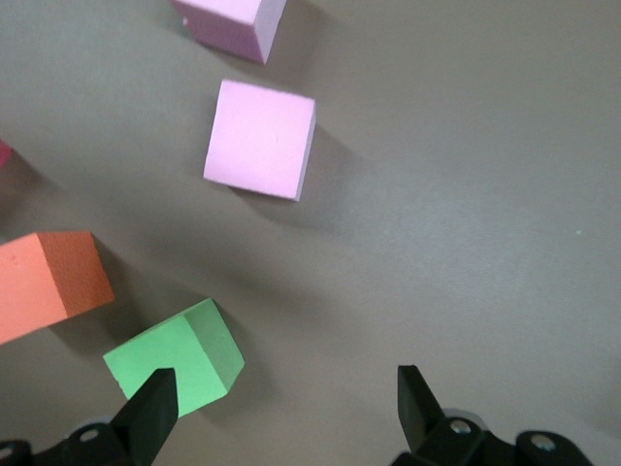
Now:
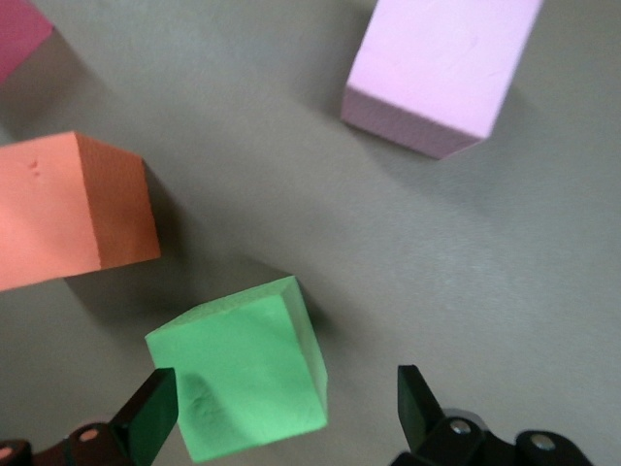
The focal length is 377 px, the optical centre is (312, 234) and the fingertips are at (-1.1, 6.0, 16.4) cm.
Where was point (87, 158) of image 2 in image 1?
[48, 247]
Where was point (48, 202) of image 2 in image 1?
[25, 280]
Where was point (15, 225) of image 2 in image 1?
[6, 299]
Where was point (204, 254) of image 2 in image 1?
[145, 292]
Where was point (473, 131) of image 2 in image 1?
[286, 194]
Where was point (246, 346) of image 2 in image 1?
[168, 351]
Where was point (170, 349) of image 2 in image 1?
[120, 362]
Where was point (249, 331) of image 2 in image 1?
[168, 341]
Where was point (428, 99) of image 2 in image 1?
[254, 179]
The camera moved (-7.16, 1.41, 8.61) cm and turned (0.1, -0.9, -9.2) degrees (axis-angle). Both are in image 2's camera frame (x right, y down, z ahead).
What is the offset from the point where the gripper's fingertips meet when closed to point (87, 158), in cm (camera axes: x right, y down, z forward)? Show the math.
In image 1: (48, 247)
Lens distortion: small
Corrected for the turn = (48, 247) rotated by (-0.1, 0.9, 9.2) degrees = (58, 206)
Parallax in y = 206 - 158 = 48 px
Pixels from centre = 206 - 234 = -28 px
Depth = (focal length * move down - pixels from centre * move ahead) / parallax = (377 * 1.41 - (-28) * 8.61) / 48 = (531.57 - (-241.08)) / 48 = 772.65 / 48 = 16.1 cm
Right of the camera = (x - centre x) * depth / focal length = (87 - 312) * 16.1 / 377 = -9.6 cm
Down from the camera = (y - centre y) * depth / focal length = (158 - 234) * 16.1 / 377 = -3.2 cm
From the fingertips = (right, down, depth) - fingertips = (-9.6, -3.2, 16.1) - (-1.1, 6.0, 16.4) = (-8.5, -9.2, -0.3) cm
Would closing now pinch that exact spot? no
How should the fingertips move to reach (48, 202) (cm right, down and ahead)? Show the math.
In image 1: (25, 280)
Lens distortion: small
Corrected for the turn = (25, 280) rotated by (-0.1, 0.9, 9.2) degrees = (31, 235)
Parallax in y = 235 - 202 = 33 px
Pixels from centre = 235 - 234 = 1 px
Depth = (focal length * move down - pixels from centre * move ahead) / parallax = (377 * 1.41 - 1 * 8.61) / 33 = (531.57 - 8.61) / 33 = 522.96 / 33 = 15.8 cm
Right of the camera = (x - centre x) * depth / focal length = (48 - 312) * 15.8 / 377 = -11.1 cm
Down from the camera = (y - centre y) * depth / focal length = (202 - 234) * 15.8 / 377 = -1.3 cm
From the fingertips = (right, down, depth) - fingertips = (-11.1, -1.3, 15.8) - (-1.1, 6.0, 16.4) = (-10.0, -7.3, -0.6) cm
Would closing now pinch that exact spot? no
